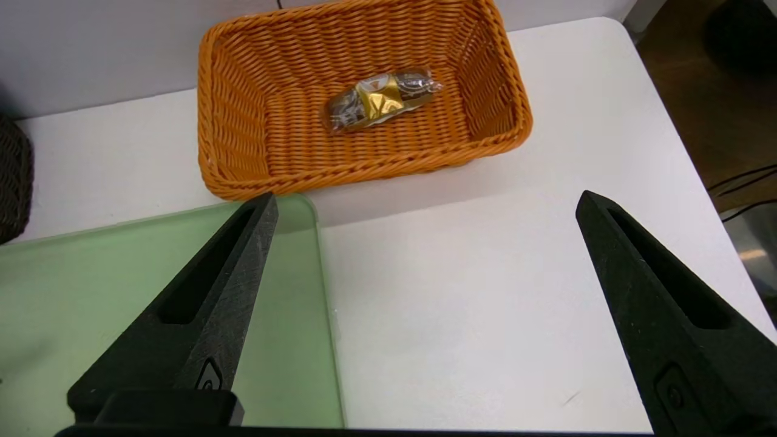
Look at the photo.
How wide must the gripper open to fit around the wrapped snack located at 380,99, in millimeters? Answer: I'd put it at 47mm.
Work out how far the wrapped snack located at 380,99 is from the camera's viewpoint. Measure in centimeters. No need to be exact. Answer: About 42cm.
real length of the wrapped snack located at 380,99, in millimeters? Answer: 120mm or so.
